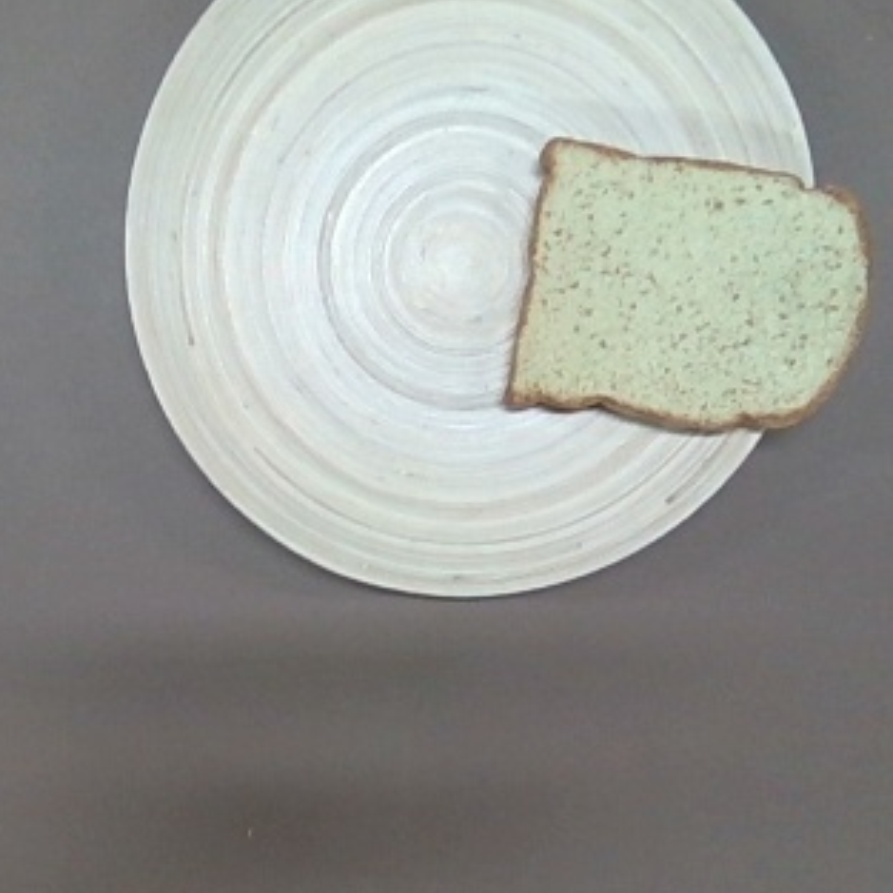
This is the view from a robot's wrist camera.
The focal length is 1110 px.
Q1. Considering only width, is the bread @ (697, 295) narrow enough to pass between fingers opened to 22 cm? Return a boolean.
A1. True

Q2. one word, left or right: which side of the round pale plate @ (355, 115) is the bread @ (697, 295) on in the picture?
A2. right

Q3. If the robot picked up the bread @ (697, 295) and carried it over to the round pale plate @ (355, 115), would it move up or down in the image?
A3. up

